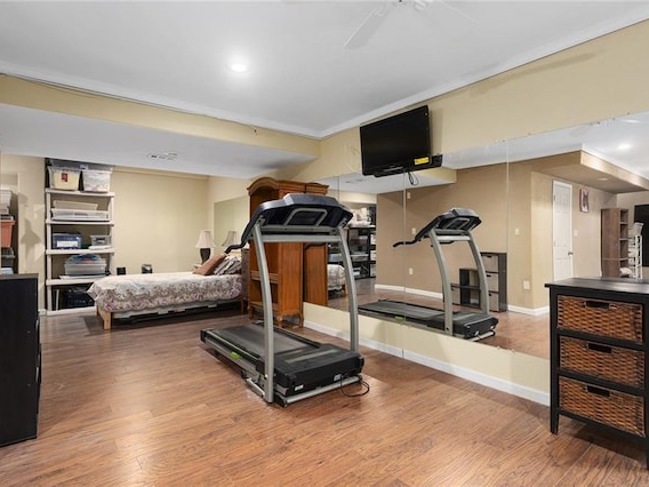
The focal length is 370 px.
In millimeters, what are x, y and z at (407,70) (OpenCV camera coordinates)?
(709, -1489, 3200)

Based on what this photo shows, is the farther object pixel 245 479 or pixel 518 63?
pixel 518 63

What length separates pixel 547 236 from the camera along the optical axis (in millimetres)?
3042

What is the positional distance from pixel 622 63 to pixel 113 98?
162 inches

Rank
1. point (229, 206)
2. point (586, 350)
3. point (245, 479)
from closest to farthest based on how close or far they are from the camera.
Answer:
point (245, 479), point (586, 350), point (229, 206)

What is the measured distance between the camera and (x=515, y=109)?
3.03 m

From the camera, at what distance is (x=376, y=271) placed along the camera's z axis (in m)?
4.51

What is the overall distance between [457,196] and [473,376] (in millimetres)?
1648

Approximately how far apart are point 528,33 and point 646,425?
256cm

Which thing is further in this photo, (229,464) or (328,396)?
(328,396)

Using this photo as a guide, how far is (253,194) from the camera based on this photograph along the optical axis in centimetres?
577

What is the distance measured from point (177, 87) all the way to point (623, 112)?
3.56 meters

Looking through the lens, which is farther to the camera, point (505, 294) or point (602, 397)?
point (505, 294)

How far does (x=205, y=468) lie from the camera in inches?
78.9

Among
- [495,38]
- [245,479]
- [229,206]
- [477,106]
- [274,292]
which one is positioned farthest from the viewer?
[229,206]

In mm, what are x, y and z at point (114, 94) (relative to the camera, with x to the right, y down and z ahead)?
(-2000, -1419, 3459)

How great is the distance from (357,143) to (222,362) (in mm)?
2900

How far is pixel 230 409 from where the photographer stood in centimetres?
269

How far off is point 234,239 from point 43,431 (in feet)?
18.3

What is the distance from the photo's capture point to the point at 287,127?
4621 mm

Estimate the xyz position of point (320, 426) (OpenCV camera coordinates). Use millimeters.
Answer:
(-29, 1222, 2459)

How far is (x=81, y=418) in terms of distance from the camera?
2520 mm

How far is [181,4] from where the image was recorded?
7.40 ft
